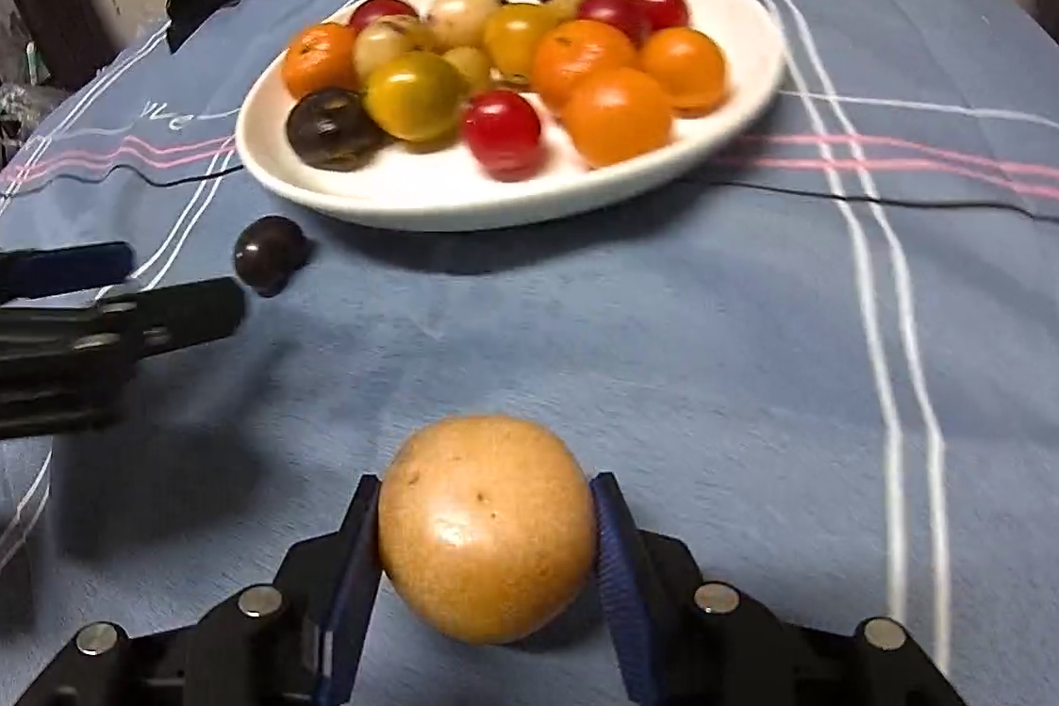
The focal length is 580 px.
[request] Rebuilding this photo as paper cutout layers, should the small red fruit @ (664, 6) be placed in front of the tan round fruit @ (486, 503)?
[reply] no
[request] In top-left-origin pixel coordinates, would checking whether the y of the red round fruit @ (501, 125) is below the y of the small red fruit @ (664, 6) numerically return true?
[reply] no
[request] If you ran a tape measure from the lens to each object, which of the tan round fruit @ (486, 503) or the red round fruit @ (501, 125) would give the smaller reading?
[reply] the tan round fruit
[request] Which way, left or right in the camera's view, would the small red fruit @ (664, 6) move if kicked on the side turned away from the red round fruit @ (501, 125)?
[reply] left
[request] If the small red fruit @ (664, 6) rolls and bumps the red round fruit @ (501, 125), does the red round fruit @ (501, 125) get pushed left or right as the camera sees it?
[reply] left
